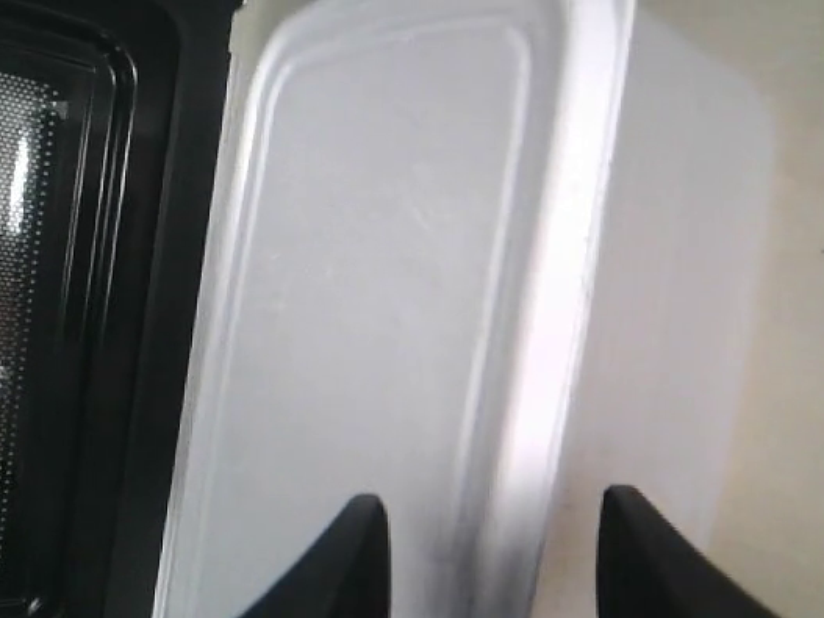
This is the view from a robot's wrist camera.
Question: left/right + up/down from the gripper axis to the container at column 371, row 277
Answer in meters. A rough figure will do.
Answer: Left 0.02 m / up 0.03 m

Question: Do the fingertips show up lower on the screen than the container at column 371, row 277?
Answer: Yes

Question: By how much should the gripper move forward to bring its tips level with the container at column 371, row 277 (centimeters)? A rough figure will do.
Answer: 5 cm

